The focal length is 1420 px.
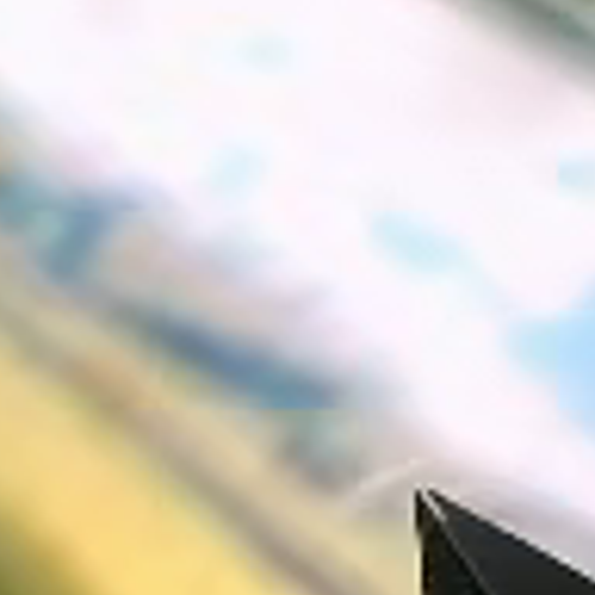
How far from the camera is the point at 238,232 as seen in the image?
0.845m

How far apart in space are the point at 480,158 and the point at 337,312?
203mm

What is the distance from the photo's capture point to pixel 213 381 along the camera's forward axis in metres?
0.751

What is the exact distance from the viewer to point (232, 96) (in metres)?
0.958

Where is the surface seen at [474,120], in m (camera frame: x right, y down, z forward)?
(0.118, -0.119, 0.983)

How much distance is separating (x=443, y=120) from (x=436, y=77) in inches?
2.19

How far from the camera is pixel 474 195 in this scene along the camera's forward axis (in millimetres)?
913

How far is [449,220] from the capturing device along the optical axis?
0.887 meters

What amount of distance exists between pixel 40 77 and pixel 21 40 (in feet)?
0.153

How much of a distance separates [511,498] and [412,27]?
1.521 feet

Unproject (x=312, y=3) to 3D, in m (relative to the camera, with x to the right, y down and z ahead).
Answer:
(0.010, -0.218, 1.073)

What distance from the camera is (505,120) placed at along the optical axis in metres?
0.989

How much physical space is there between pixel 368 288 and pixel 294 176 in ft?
0.367

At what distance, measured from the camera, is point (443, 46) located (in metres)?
1.055

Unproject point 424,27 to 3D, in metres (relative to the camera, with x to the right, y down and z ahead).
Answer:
(0.092, -0.198, 1.072)

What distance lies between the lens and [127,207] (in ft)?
2.781

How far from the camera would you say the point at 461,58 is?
1045mm
